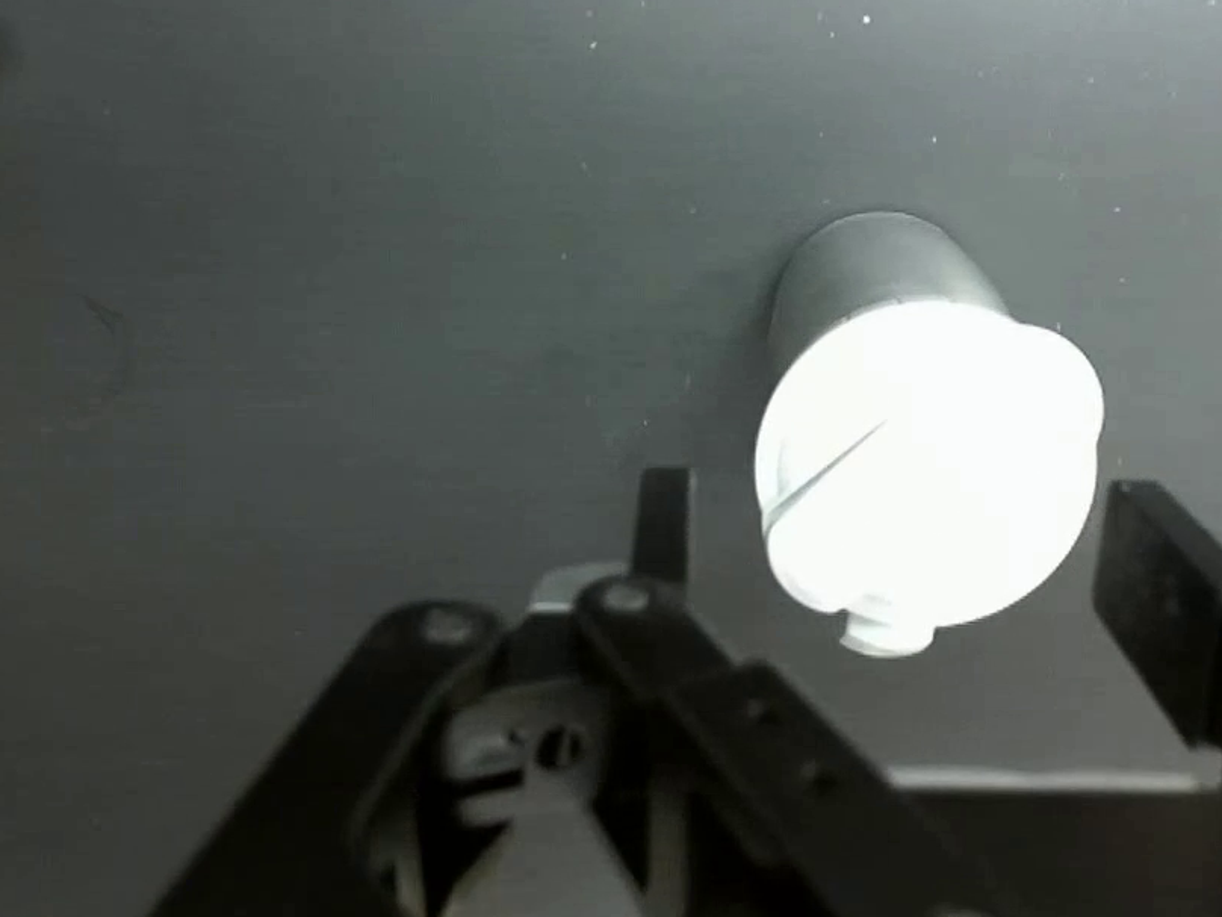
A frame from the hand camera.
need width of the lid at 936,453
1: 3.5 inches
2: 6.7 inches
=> 1
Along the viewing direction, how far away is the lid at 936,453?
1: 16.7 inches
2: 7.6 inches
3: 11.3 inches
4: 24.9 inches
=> 3
